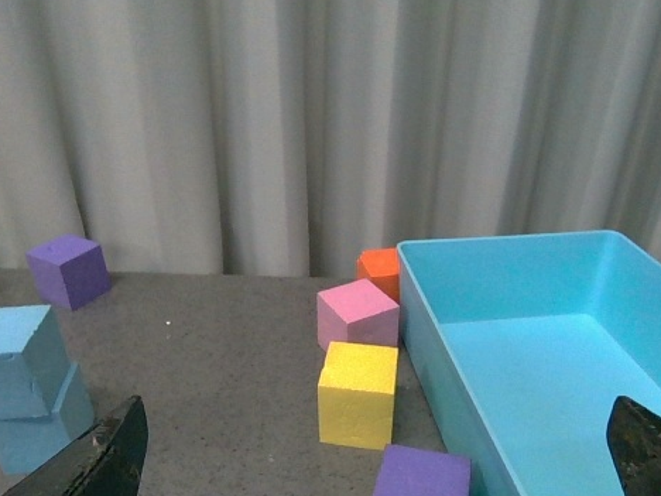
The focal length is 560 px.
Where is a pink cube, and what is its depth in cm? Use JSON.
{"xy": [355, 313], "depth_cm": 51.2}
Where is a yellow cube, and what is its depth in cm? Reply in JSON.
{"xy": [358, 376], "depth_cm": 43.0}
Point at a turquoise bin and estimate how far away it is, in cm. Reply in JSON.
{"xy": [531, 331], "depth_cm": 58.5}
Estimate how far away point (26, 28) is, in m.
0.568
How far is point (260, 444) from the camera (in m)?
0.456
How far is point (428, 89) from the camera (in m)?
0.638
